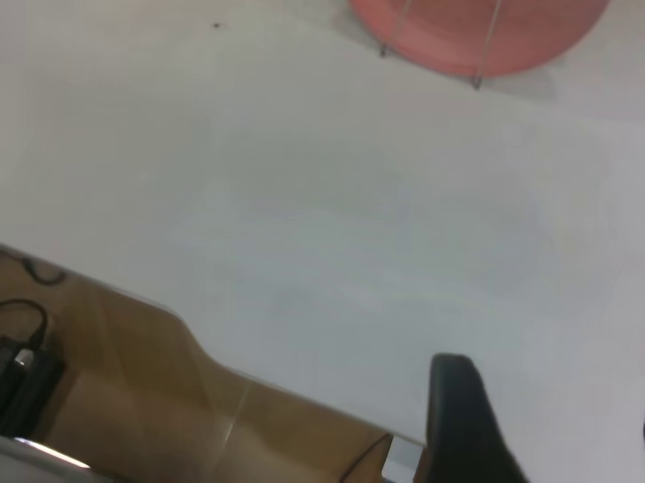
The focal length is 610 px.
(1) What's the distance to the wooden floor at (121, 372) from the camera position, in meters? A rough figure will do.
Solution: 1.39
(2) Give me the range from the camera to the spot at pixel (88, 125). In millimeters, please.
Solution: 493
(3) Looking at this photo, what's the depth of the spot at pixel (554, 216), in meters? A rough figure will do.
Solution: 0.49
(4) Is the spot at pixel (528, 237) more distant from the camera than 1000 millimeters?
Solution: Nope.
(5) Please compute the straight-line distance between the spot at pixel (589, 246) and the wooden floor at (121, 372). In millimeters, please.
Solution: 1152
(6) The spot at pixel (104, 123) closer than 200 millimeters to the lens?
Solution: Nope.
